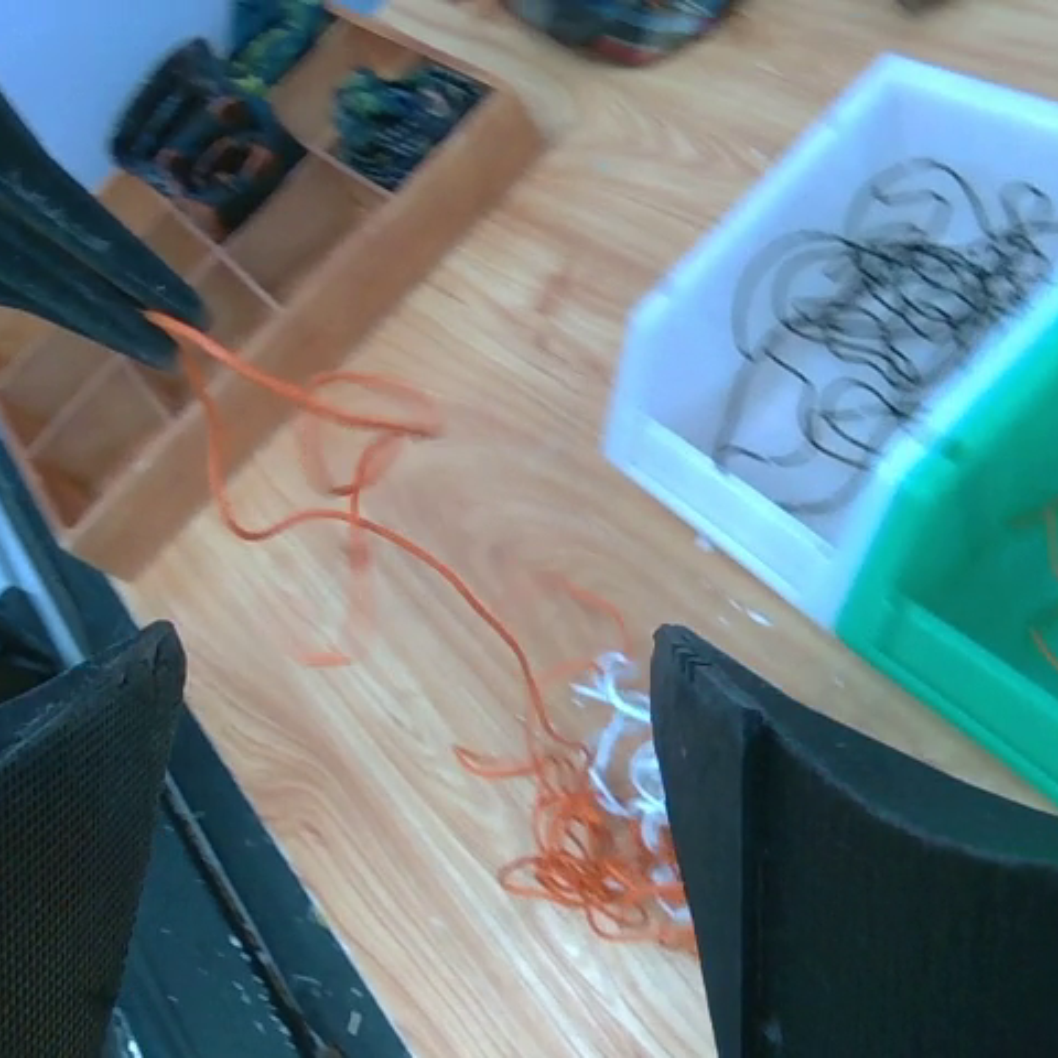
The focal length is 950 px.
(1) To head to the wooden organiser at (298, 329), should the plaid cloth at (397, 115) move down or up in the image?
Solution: down
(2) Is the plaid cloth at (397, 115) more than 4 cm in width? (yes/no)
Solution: Yes.
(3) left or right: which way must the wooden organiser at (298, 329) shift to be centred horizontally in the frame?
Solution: right
